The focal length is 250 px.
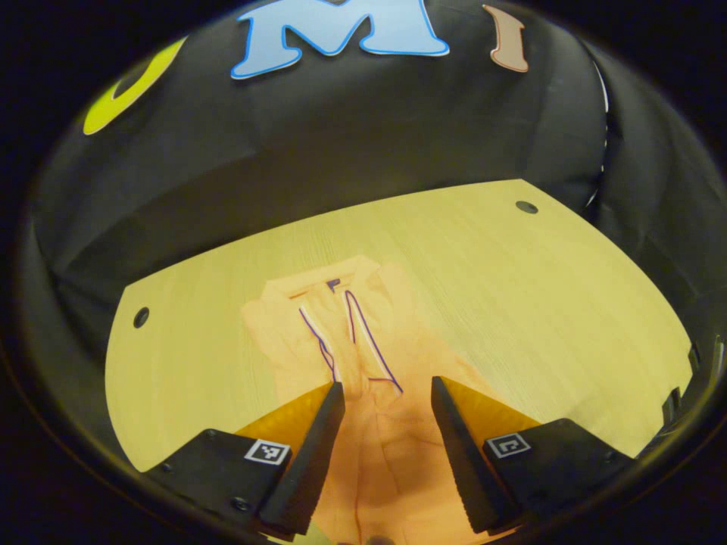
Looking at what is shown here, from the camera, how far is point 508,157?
0.45m

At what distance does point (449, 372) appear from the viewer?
0.747 feet

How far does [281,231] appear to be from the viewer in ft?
1.56

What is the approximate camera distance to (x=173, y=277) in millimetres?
421

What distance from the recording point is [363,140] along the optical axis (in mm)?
386

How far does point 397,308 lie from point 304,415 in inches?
8.59

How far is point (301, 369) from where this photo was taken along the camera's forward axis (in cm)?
25.8

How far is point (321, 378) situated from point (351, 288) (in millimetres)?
145

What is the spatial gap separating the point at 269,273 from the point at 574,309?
0.48 metres

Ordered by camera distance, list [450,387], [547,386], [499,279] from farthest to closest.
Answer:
[499,279]
[547,386]
[450,387]

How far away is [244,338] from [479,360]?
30.3 centimetres

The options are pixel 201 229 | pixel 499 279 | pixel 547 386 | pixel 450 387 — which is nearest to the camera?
pixel 450 387

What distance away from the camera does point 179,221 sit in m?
0.41

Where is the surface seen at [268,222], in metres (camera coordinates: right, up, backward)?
(-0.207, 0.122, -0.488)

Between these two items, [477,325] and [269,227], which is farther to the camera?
[269,227]

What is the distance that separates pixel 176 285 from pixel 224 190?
0.24m

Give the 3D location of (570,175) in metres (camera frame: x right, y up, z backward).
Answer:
(0.568, 0.319, -0.435)

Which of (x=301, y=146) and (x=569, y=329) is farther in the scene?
(x=301, y=146)

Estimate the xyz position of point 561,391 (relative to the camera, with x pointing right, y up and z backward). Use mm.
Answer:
(225, -156, -174)

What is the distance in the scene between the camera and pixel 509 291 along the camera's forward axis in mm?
298

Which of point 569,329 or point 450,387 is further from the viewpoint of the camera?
point 569,329

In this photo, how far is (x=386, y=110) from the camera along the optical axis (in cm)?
34.0

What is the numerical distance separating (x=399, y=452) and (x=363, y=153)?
511 millimetres
